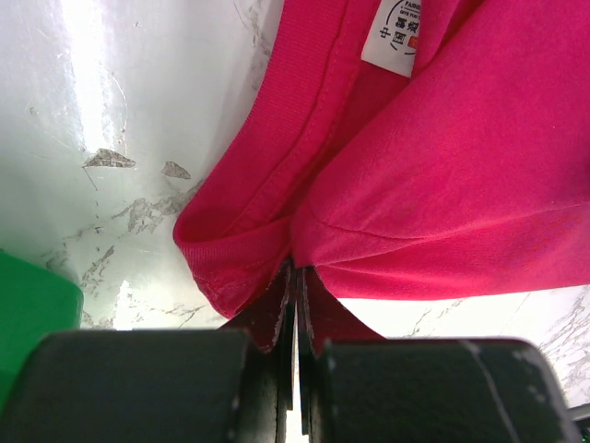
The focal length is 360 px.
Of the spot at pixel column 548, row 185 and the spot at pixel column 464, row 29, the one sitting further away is the spot at pixel column 548, row 185.
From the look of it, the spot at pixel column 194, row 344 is 3.3 centimetres from the camera.
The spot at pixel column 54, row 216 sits 11.6 centimetres from the camera.
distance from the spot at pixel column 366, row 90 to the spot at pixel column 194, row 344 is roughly 10.0 centimetres
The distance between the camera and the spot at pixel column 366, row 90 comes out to 11.3 centimetres.
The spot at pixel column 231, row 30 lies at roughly 10.1 centimetres from the camera.
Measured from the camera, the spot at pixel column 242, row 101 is 11.3 centimetres away.
